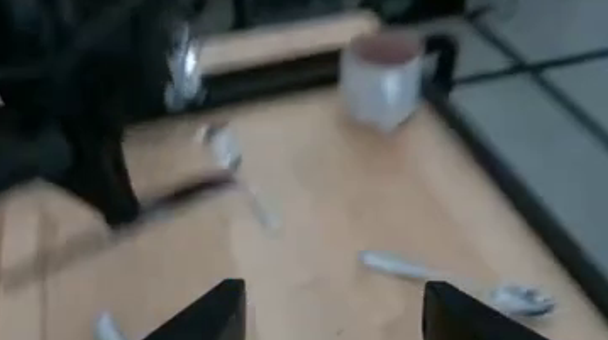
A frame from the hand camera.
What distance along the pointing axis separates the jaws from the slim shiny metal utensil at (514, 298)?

About 33.3 cm

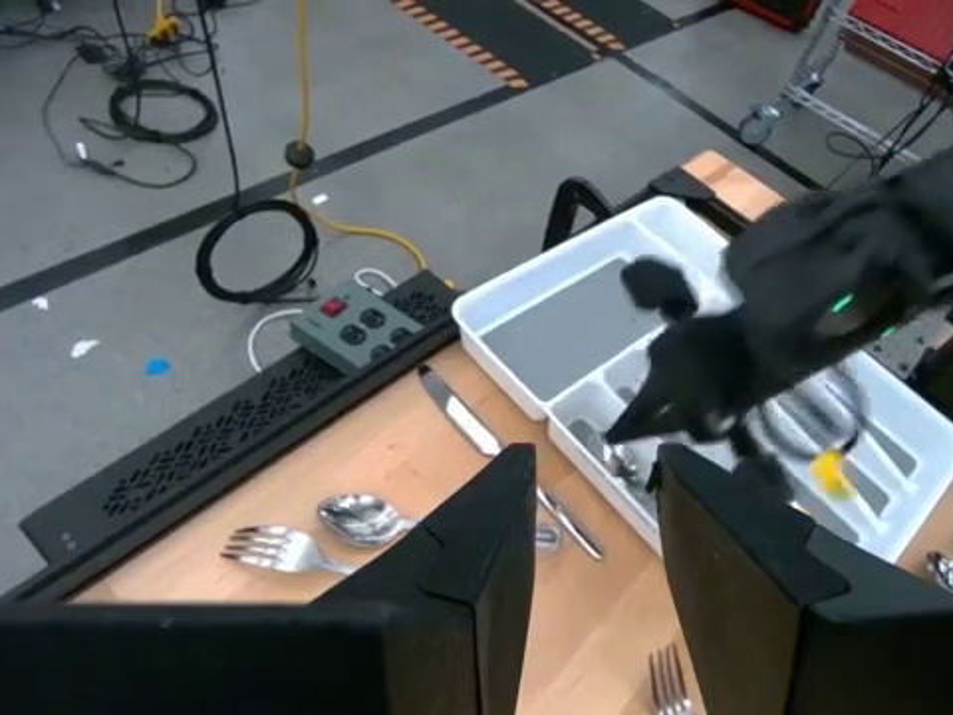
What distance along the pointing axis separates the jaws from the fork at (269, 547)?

About 27.9 cm

